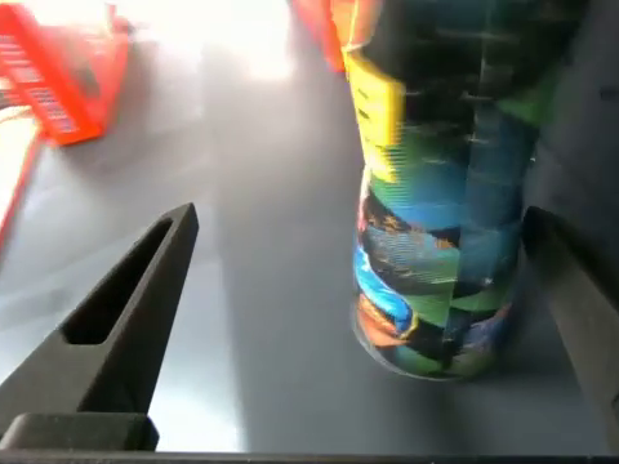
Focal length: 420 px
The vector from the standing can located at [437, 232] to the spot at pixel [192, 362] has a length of 148 millimetres.
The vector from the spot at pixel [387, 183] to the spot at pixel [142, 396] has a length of 72 millimetres.
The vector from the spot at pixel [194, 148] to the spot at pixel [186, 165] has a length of 18 millimetres.
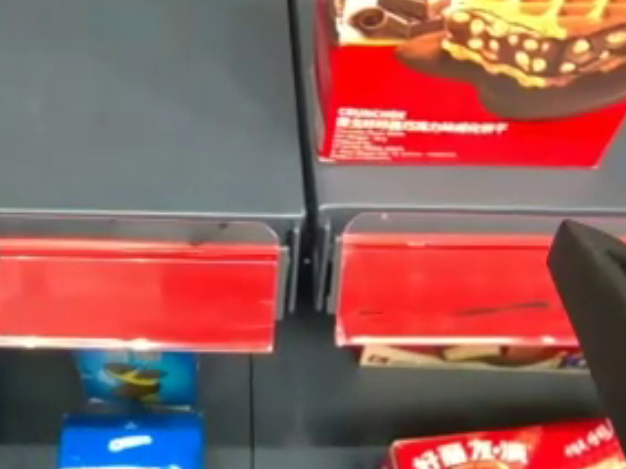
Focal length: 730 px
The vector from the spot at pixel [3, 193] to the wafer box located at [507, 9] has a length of 160 millimetres.
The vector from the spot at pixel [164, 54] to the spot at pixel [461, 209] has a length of 127 millimetres.
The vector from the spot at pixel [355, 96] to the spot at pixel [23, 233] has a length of 112 millimetres.
